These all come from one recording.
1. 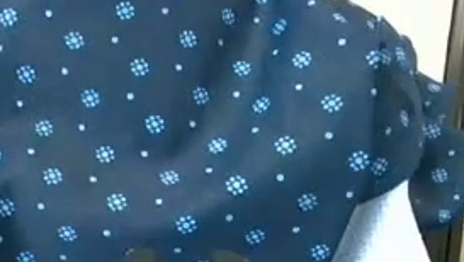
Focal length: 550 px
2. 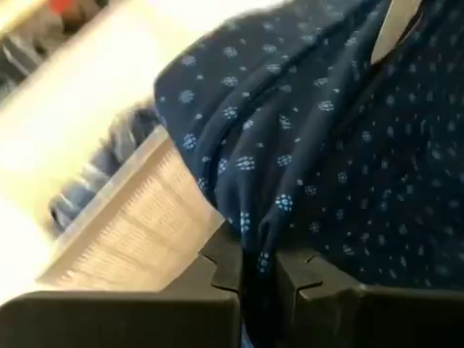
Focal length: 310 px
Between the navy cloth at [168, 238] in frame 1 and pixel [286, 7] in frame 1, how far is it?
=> 2.9 in.
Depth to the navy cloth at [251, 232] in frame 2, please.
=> 3.2 in.
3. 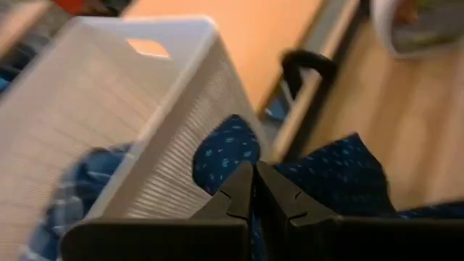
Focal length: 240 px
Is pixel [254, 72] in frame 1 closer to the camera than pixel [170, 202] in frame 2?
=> Yep.
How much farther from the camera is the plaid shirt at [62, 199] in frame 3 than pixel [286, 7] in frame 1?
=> 3.4 in.
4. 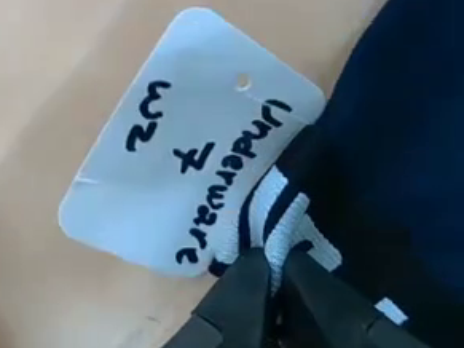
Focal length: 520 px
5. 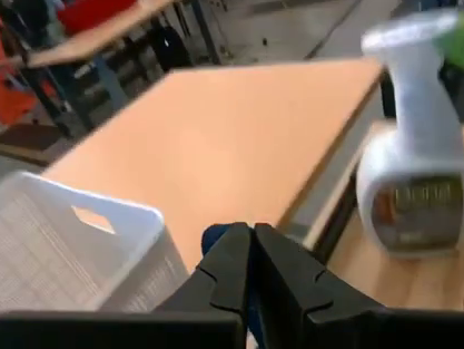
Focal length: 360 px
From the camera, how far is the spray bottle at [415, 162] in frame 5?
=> 13.5 in.
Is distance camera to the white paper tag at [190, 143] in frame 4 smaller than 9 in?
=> Yep.
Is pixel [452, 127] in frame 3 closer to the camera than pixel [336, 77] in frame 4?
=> Nope.
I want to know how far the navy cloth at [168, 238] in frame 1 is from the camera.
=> 5.5 in.
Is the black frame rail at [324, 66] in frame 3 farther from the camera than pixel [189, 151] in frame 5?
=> Nope.
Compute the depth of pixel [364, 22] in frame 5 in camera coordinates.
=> 123.0 in.
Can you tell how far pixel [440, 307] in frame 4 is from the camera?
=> 4.4 in.
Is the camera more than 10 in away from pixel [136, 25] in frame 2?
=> Yep.
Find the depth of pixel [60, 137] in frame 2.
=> 18.3 in.
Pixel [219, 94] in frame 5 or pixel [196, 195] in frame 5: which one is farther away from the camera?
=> Pixel [219, 94] in frame 5.
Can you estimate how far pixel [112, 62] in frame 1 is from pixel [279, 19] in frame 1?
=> 1.9 in.
